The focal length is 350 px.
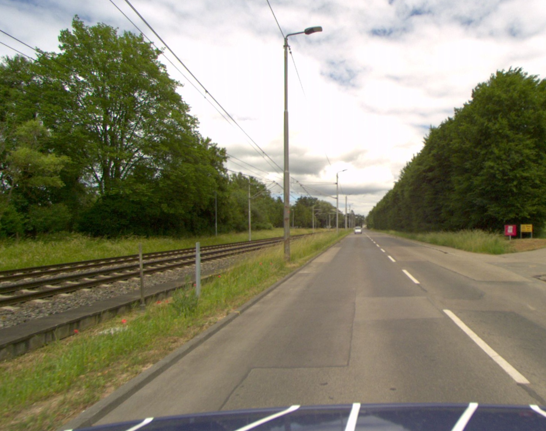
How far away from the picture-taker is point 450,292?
25.2 ft

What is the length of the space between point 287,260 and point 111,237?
80.4 ft

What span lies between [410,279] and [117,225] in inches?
1151

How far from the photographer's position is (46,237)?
2829cm

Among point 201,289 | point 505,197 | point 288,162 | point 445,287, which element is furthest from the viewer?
point 505,197

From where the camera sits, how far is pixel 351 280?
10205 millimetres

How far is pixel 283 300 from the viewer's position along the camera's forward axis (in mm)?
8071

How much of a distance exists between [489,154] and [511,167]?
70.0 inches

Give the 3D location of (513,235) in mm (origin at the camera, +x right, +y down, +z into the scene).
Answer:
(17406, 1372, 21740)

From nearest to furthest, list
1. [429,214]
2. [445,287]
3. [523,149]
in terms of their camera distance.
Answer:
[445,287], [523,149], [429,214]

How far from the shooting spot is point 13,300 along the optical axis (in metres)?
10.2

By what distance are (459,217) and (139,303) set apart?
84.5 ft

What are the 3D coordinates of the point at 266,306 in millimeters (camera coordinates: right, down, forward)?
(-42, 1959, 7587)

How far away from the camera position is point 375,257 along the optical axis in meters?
16.7

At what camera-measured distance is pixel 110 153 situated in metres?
30.0

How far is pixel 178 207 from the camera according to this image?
1525 inches

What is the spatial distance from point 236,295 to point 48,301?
4.36 meters

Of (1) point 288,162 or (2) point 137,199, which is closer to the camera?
(1) point 288,162

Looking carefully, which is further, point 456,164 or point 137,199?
point 137,199

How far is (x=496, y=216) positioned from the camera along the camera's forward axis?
21143 millimetres

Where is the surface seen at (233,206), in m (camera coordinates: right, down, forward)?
(-5.70, -1.43, 61.36)

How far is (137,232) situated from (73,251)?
555 inches
